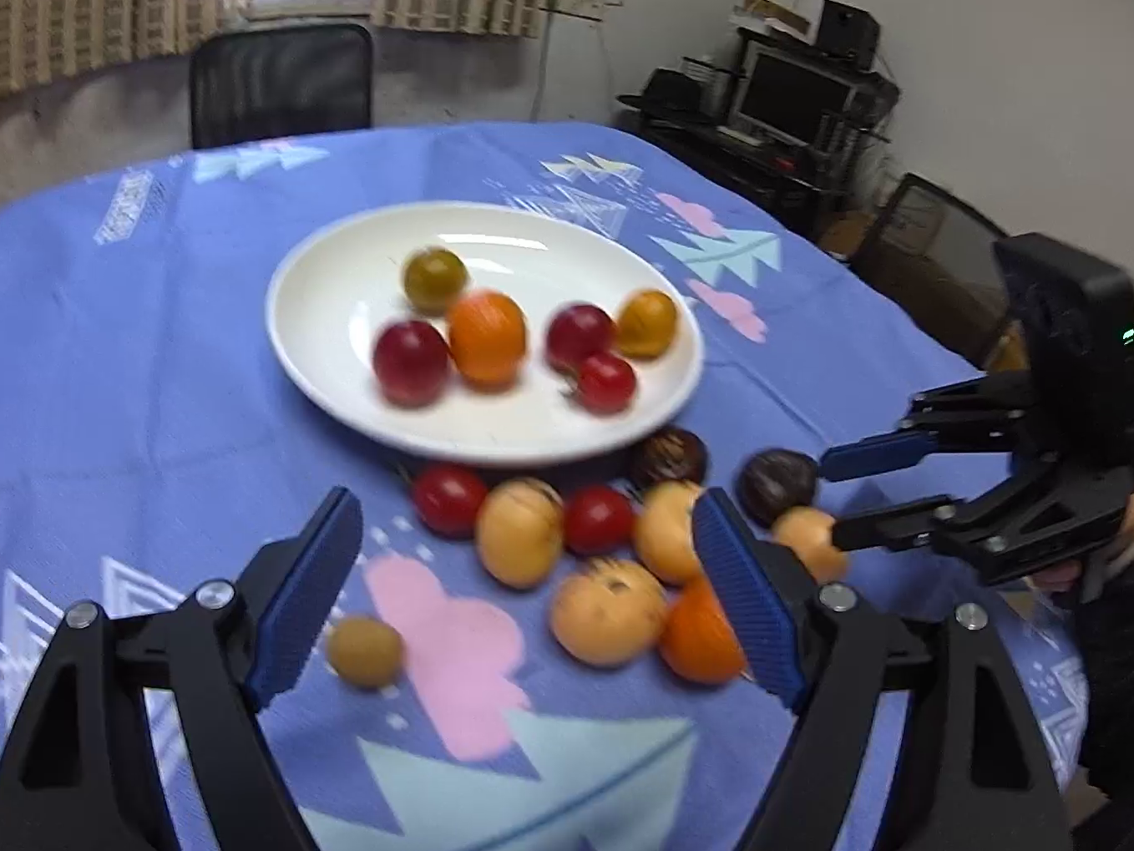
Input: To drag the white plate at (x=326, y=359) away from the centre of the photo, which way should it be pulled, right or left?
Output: Left.
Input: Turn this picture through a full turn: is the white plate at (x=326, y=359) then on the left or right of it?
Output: Left.
